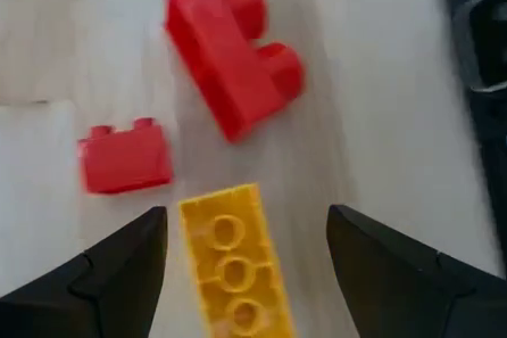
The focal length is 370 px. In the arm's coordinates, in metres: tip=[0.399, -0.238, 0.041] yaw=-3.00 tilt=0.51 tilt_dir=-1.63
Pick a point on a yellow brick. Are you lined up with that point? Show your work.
Yellow brick: at (235, 278)
Spot straight below the gripper: (236, 218)
Gap right in the image ≈ 0.000 m
Gap up in the image ≈ -0.022 m
Image right, in the arm's axes = (cos(yaw), sin(yaw)) = (cos(-3.00), sin(-3.00)) = (-0.990, -0.141)
Image up, in the arm's axes = (-sin(yaw), cos(yaw)) = (0.141, -0.990)
Move = gap right * image right + gap up * image up = 0.000 * (-0.990, -0.141) + (-0.022) * (0.141, -0.990) = (-0.003, 0.022) m
New position = tip + move = (0.399, -0.238) + (-0.003, 0.022) = (0.396, -0.216) m
Distance to move = sqrt((-0.003)^2 + 0.022^2) = 0.022 m
Lined up (within 0.02 m)? 0.022 >= 0.02, so no
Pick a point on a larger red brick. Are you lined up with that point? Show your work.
Larger red brick: at (232, 56)
Spot straight below the gripper: (236, 218)
Gap right in the image ≈ -0.002 m
Gap up in the image ≈ 0.061 m
Image right, in the arm's axes = (cos(yaw), sin(yaw)) = (cos(-3.00), sin(-3.00)) = (-0.990, -0.141)
Image up, in the arm's axes = (-sin(yaw), cos(yaw)) = (0.141, -0.990)
Move = gap right * image right + gap up * image up = -0.002 * (-0.990, -0.141) + 0.061 * (0.141, -0.990) = (0.011, -0.060) m
New position = tip + move = (0.399, -0.238) + (0.011, -0.060) = (0.410, -0.298) m
Distance to move = sqrt(0.011^2 + (-0.060)^2) = 0.061 m
Lined up (within 0.02 m)? 0.061 >= 0.02, so no
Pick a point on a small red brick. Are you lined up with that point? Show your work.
Small red brick: at (124, 158)
Spot straight below the gripper: (236, 218)
Gap right in the image ≈ -0.041 m
Gap up in the image ≈ 0.021 m
Image right, in the arm's axes = (cos(yaw), sin(yaw)) = (cos(-3.00), sin(-3.00)) = (-0.990, -0.141)
Image up, in the arm's axes = (-sin(yaw), cos(yaw)) = (0.141, -0.990)
Move = gap right * image right + gap up * image up = -0.041 * (-0.990, -0.141) + 0.021 * (0.141, -0.990) = (0.044, -0.015) m
New position = tip + move = (0.399, -0.238) + (0.044, -0.015) = (0.443, -0.253) m
Distance to move = sqrt(0.044^2 + (-0.015)^2) = 0.046 m
Lined up (within 0.02 m)? 0.046 >= 0.02, so no
